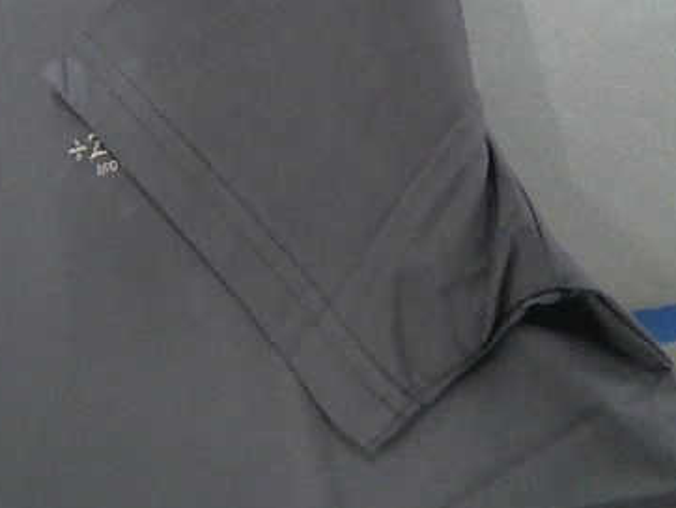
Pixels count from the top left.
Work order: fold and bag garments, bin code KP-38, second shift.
So how far away from us is the pale logo at (90, 154) in this picture?

30.2 cm

Any idea how far the spot at (622, 316) is from the pale logo at (90, 154)?

18.3 cm

what depth is the spot at (297, 368) at

27.1 cm

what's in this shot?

A close view of a dark garment with a stitched hem folded over it and a small printed mark, lying on a lighter surface.

How far does the camera sit from the spot at (45, 290)?

30.4 cm

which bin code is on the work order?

KP-38

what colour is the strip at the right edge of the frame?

It's blue.

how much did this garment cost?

can't tell from the photo

